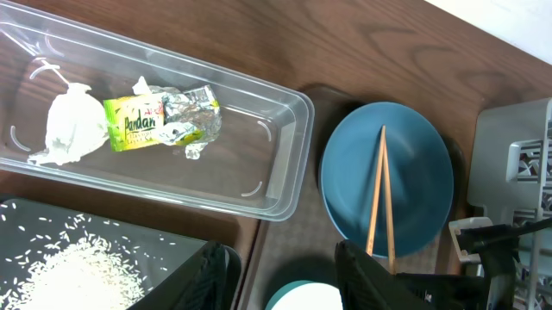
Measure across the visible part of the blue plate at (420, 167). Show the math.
True size ≈ 18.7 cm
Edges: (322, 161), (452, 193)
Size in pixels = √((452 - 322)² + (193 - 161)²) = 134 px
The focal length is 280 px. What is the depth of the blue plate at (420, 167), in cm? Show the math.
Depth = focal length × true size / size in pixels = 280 × 18.7 / 134 = 39.1 cm
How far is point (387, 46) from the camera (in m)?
0.44
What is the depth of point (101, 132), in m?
0.29
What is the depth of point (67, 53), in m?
0.30
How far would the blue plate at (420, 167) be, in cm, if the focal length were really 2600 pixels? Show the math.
Depth = focal length × true size / size in pixels = 2600 × 18.7 / 134 = 362.8 cm
